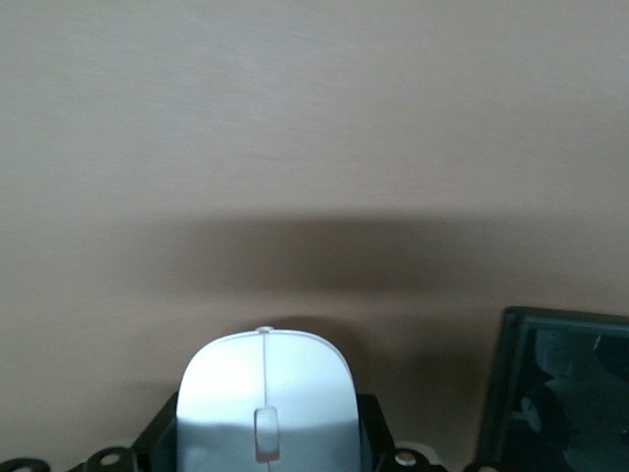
> need distance point (152,207) to point (222,167)
Report lengths in centimetres. A rough figure will do. Write numbers in words.
three centimetres
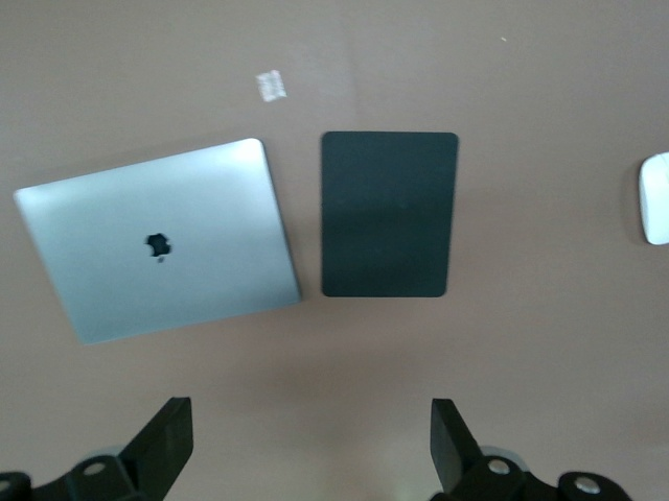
> need distance point (522,428) to point (187,68)
Report lengths in centimetres. A rough figure will do. Write numbers in words.
sixty-five centimetres
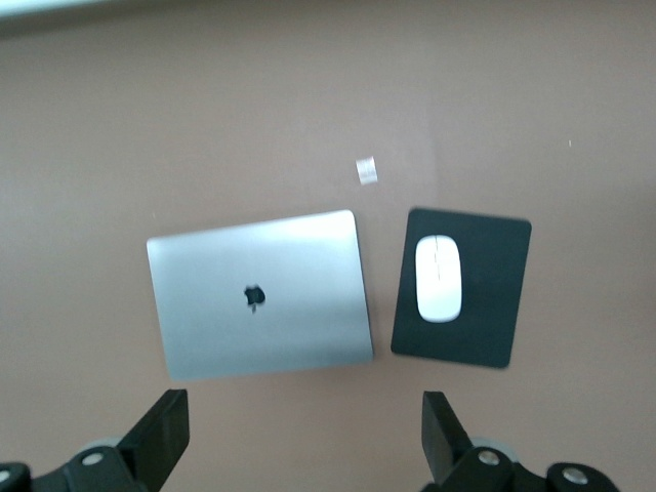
> need distance point (311,345) to point (299,133)
Report lengths in centimetres. A rough figure will do. Write numbers in words.
twenty-nine centimetres
